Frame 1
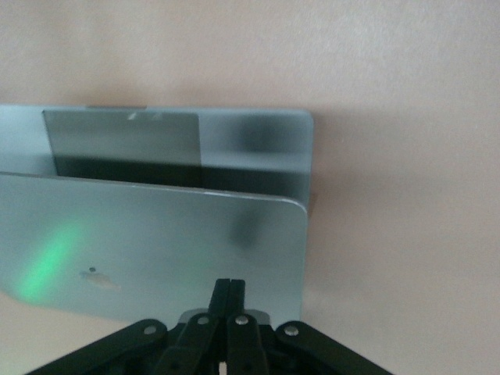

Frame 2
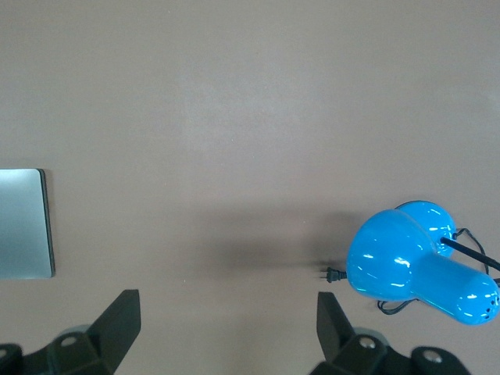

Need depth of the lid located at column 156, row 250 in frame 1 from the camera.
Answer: 20.3 cm.
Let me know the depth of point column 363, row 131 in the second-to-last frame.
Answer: 21.1 cm.
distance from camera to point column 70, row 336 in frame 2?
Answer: 10.9 cm.
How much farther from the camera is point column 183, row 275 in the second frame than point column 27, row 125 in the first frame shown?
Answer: 33.1 cm.
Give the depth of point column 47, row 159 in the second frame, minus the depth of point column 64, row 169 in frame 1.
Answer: 30.0 cm.
